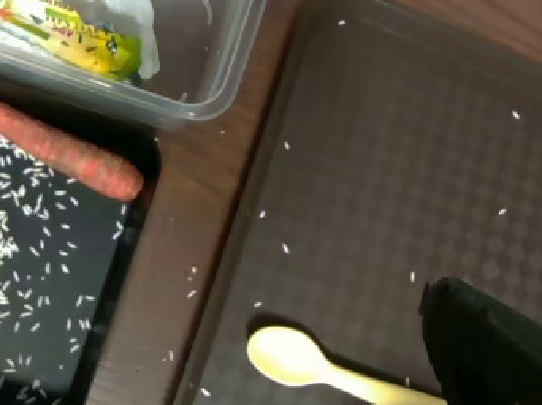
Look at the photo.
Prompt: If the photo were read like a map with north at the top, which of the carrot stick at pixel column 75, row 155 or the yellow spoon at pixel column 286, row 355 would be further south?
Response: the yellow spoon

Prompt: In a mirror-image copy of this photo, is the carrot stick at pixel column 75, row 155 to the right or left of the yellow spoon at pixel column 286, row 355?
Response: right

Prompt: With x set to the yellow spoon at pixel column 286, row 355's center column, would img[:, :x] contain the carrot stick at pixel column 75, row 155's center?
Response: yes

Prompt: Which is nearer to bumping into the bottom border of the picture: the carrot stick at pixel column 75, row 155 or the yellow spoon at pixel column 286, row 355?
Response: the yellow spoon

